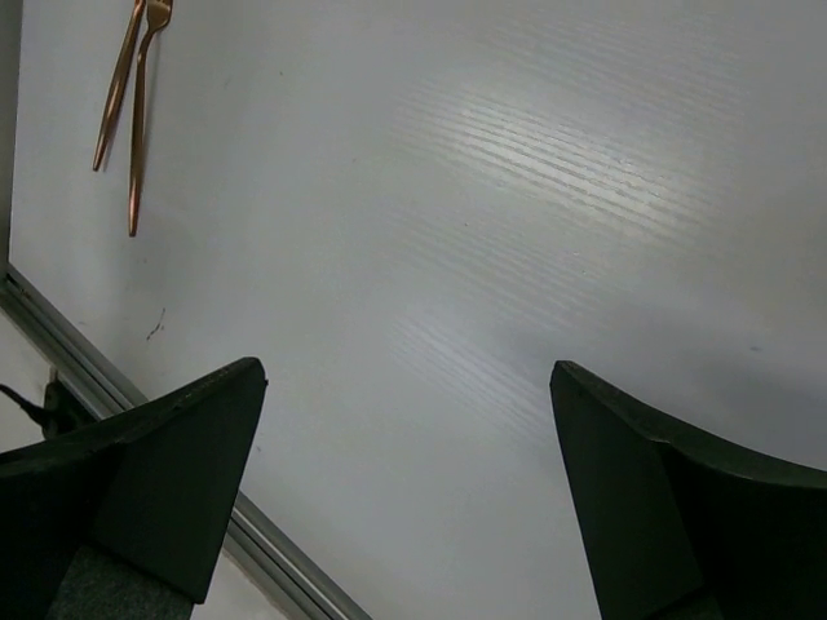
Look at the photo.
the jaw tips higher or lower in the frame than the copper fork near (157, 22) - lower
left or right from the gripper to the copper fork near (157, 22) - left
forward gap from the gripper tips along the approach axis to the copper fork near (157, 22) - 30 cm
